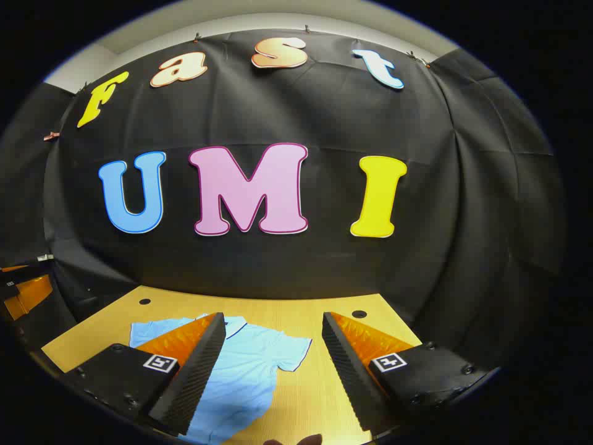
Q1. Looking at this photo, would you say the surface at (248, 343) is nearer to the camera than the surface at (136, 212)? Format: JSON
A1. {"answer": true}

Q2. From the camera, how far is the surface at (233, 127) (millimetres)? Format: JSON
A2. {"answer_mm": 521}

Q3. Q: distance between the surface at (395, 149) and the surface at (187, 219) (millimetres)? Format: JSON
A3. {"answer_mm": 741}

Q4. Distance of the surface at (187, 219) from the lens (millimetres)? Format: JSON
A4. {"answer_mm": 577}

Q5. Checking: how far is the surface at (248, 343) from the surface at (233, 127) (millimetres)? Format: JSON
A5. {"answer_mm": 719}

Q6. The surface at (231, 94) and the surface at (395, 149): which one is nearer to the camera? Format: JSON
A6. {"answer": "surface at (231, 94)"}

